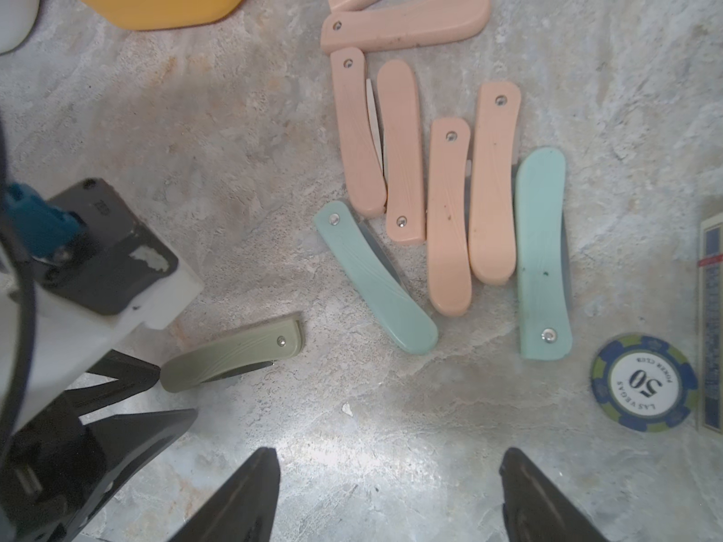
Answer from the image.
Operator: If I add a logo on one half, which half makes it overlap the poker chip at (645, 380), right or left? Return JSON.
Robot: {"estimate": "right"}
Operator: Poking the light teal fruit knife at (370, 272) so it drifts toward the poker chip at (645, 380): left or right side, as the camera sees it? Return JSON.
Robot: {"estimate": "left"}
